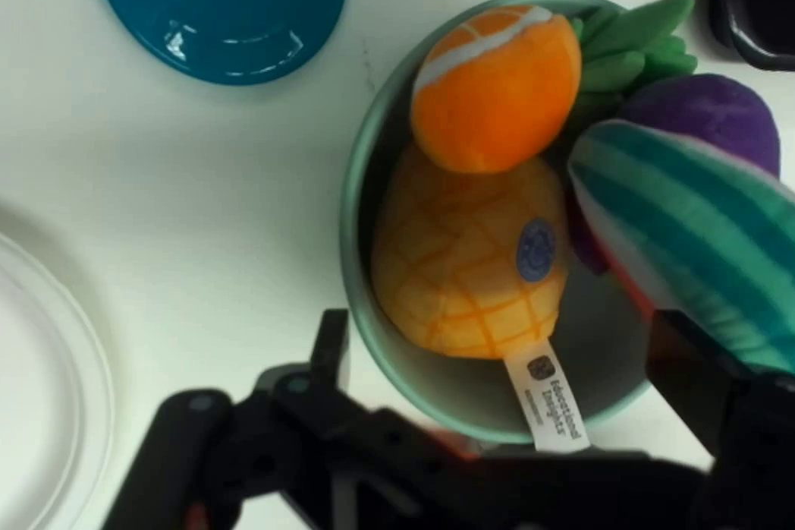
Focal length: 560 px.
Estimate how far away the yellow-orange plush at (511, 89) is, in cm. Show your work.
Actual size ≈ 5.0 cm
Edges: (414, 89), (577, 89)
Size in the image = 577 - 414 = 163 px
Depth = focal length · actual size / size in the image = 560 · 5.0 / 163 = 17.2 cm
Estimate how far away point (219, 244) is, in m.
0.248
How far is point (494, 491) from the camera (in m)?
0.077
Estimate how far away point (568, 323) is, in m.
0.243
